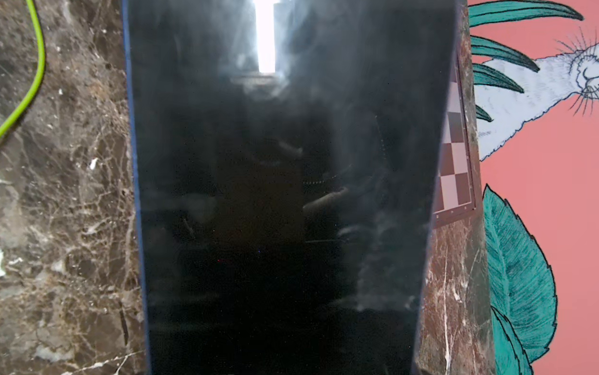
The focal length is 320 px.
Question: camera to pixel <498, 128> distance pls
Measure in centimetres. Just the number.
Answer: 50.8

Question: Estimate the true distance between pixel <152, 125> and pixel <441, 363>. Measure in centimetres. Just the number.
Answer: 40.9

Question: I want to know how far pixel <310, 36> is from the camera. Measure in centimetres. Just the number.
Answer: 7.0

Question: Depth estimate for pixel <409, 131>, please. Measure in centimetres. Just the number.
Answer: 7.6

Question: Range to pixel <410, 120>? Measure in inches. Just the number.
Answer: 3.0

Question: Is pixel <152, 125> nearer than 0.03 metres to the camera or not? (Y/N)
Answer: N

